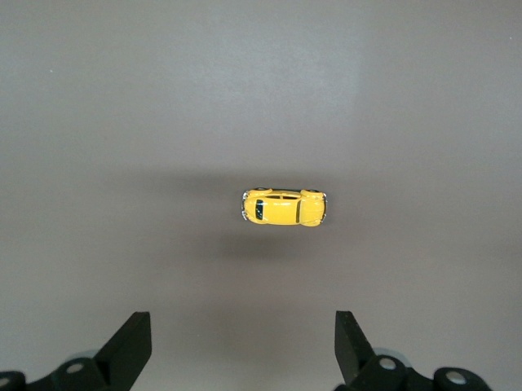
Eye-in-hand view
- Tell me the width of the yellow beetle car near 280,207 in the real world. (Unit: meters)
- 0.045 m
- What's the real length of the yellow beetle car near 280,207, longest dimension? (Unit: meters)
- 0.110 m
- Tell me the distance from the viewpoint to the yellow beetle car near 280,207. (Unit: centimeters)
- 39.7 cm
